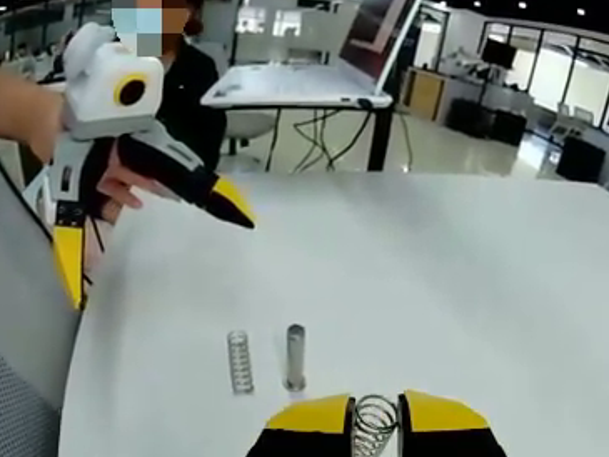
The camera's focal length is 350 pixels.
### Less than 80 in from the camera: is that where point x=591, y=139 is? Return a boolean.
False

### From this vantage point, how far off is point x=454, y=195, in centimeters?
59.7 cm

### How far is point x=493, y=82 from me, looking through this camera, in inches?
177.5 in

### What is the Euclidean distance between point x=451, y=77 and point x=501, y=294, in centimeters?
521.7 cm

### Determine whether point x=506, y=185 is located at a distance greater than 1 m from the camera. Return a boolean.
False

